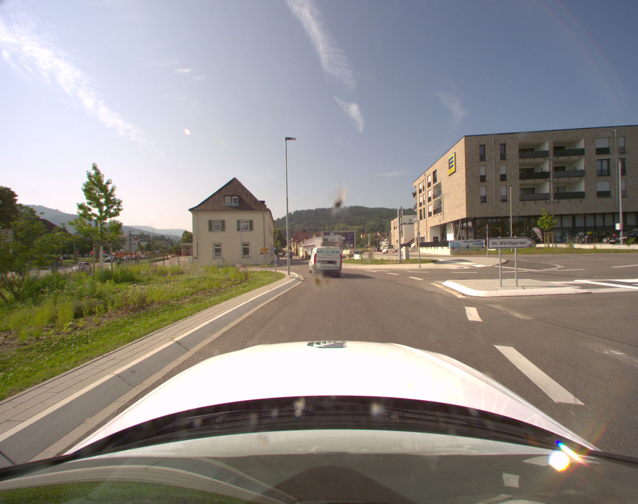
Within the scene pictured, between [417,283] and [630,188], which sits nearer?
[417,283]

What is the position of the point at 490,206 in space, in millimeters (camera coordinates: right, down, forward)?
(24695, -6495, 35351)

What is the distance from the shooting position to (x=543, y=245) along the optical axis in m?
30.4

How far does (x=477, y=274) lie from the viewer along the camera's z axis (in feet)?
47.7

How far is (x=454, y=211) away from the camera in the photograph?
39492 millimetres

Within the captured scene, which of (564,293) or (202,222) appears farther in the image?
(202,222)

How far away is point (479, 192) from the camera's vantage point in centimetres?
3545

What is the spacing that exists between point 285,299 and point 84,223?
12072mm

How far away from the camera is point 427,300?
292 inches

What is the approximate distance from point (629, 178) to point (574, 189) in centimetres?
613

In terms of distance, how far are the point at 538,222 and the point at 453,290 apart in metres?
27.1

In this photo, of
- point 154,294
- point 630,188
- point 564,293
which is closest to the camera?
point 154,294

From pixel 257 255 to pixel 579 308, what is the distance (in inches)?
1413

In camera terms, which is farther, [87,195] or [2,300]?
[87,195]

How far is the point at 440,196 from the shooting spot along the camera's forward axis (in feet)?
148

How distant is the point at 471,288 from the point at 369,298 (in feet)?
13.6

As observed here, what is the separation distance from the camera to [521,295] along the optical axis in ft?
26.4

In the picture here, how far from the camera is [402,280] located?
12.7 metres

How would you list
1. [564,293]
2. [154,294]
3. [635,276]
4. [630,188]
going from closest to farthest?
[154,294], [564,293], [635,276], [630,188]

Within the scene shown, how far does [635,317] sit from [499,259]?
1831 centimetres

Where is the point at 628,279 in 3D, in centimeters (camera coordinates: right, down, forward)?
(1286, 119, 1008)

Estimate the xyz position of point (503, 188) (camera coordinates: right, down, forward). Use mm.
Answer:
(26647, -9030, 35376)

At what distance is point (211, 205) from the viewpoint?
122ft
